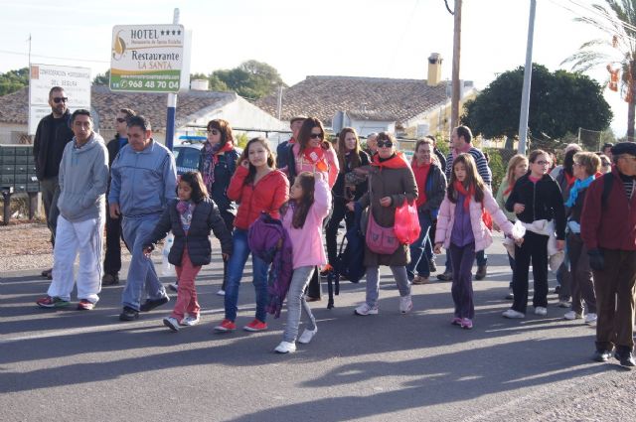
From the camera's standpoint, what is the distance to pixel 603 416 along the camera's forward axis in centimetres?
630

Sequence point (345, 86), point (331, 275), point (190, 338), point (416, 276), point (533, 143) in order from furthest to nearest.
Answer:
point (345, 86)
point (533, 143)
point (416, 276)
point (331, 275)
point (190, 338)

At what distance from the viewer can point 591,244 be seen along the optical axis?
7.58 m

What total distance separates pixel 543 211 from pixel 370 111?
165ft

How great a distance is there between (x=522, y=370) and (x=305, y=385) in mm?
1937

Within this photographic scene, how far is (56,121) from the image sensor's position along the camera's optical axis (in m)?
10.1

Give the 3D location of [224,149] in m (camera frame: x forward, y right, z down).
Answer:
(9.80, -1.01, -0.66)

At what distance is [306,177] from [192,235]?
1.26 meters

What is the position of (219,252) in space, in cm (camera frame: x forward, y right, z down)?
(1411, -153, 64)

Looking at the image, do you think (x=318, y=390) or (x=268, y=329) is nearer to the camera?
(x=318, y=390)

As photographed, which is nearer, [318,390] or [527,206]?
[318,390]

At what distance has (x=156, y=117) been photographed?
1923 inches

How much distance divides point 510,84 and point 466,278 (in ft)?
120

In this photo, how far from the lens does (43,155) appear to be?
10219 millimetres

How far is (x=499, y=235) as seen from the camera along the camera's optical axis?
62.2 feet

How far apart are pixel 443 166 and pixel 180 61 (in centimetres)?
450

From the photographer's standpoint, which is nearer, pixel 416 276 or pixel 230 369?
pixel 230 369

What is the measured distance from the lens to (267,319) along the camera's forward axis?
888 centimetres

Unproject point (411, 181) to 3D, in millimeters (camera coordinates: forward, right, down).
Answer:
(9180, 944, -300)

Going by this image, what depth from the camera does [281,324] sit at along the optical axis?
343 inches

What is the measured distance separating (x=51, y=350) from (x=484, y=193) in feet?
14.2

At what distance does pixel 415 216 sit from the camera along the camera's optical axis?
30.9ft

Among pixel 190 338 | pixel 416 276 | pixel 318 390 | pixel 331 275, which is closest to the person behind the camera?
pixel 318 390
